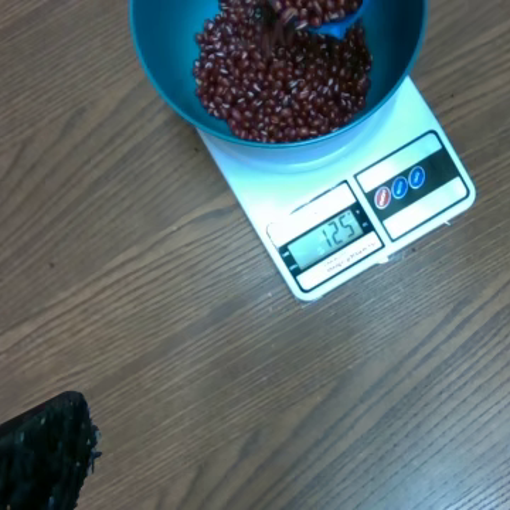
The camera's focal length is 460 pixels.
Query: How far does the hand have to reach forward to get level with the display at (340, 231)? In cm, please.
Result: Approximately 23.5cm
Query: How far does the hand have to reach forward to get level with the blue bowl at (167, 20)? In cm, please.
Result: Approximately 25.4cm
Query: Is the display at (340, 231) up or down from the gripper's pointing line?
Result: Down
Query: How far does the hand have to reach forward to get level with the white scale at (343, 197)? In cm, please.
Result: Approximately 24.6cm
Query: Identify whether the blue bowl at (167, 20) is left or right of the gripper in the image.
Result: Left
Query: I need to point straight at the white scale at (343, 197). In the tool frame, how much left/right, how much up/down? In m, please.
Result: Right by 0.018m / down by 0.036m
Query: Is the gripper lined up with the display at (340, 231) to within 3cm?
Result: Nope
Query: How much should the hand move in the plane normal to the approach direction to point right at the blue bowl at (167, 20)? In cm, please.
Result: Left by 9.5cm / up by 7.9cm
